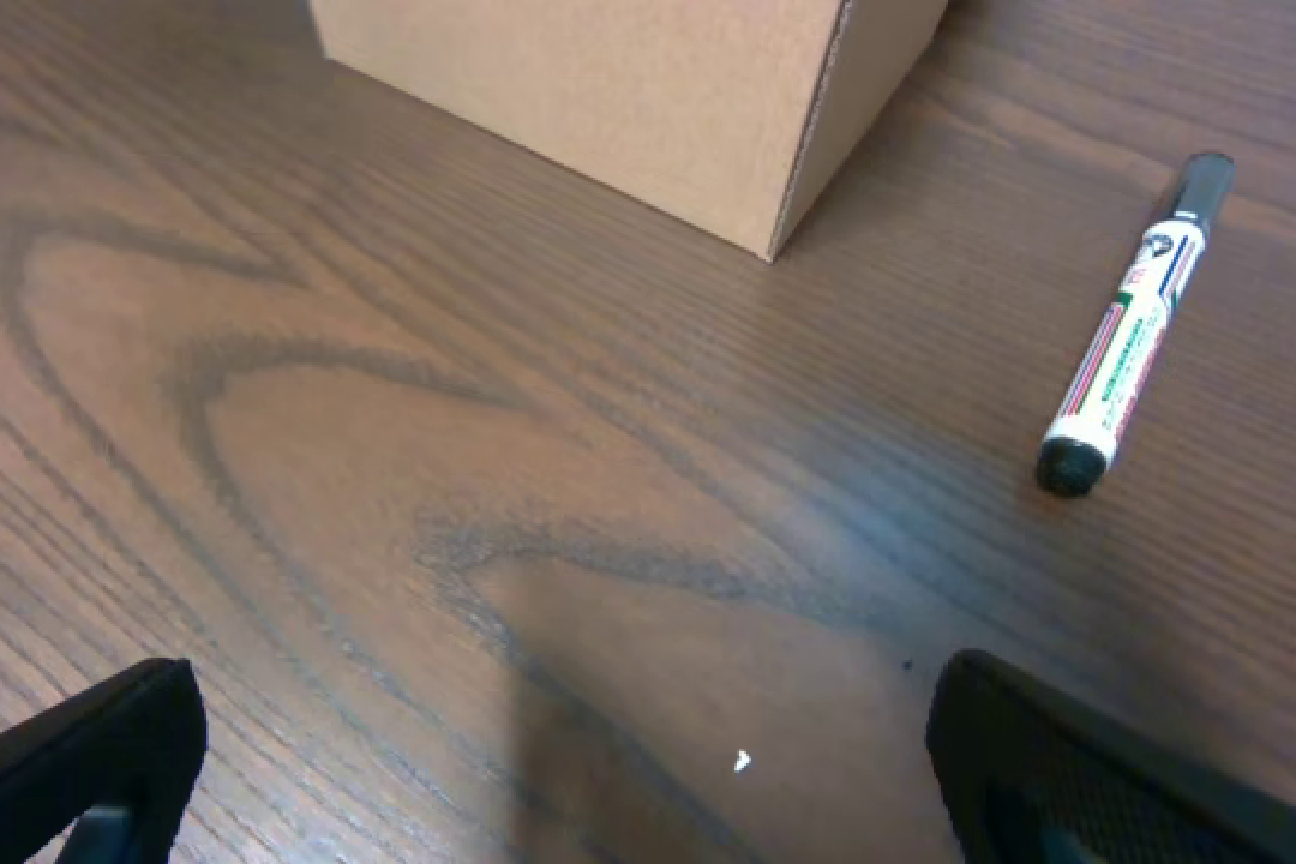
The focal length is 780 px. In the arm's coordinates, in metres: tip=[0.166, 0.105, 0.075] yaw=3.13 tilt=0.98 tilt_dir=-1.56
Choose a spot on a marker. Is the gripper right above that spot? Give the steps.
Marker: at (1078, 452)
Where the gripper would land: (570, 797)
Offset right in the image ≈ 0.127 m
Offset up in the image ≈ 0.075 m
Image right, in the arm's axes = (cos(yaw), sin(yaw)) = (cos(3.13), sin(3.13)) = (-1.000, 0.012)
Image up, in the arm's axes = (-sin(yaw), cos(yaw)) = (-0.012, -1.000)
Move = offset right * image right + offset up * image up = 0.127 * (-1.000, 0.012) + 0.075 * (-0.012, -1.000) = (-0.128, -0.073) m
New position = tip + move = (0.166, 0.105) + (-0.128, -0.073) = (0.038, 0.032) m
Distance to move = sqrt((-0.128)^2 + (-0.073)^2) = 0.147 m
Lined up (within 0.02 m)? 0.147 >= 0.02, so no
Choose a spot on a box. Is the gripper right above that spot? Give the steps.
Box: at (704, 99)
Where the gripper would land: (570, 797)
Offset right in the image ≈ 0.038 m
Offset up in the image ≈ 0.164 m
Image right, in the arm's axes = (cos(yaw), sin(yaw)) = (cos(3.13), sin(3.13)) = (-1.000, 0.012)
Image up, in the arm's axes = (-sin(yaw), cos(yaw)) = (-0.012, -1.000)
Move = offset right * image right + offset up * image up = 0.038 * (-1.000, 0.012) + 0.164 * (-0.012, -1.000) = (-0.040, -0.164) m
New position = tip + move = (0.166, 0.105) + (-0.040, -0.164) = (0.126, -0.059) m
Distance to move = sqrt((-0.040)^2 + (-0.164)^2) = 0.169 m
Lined up (within 0.02 m)? 0.169 >= 0.02, so no
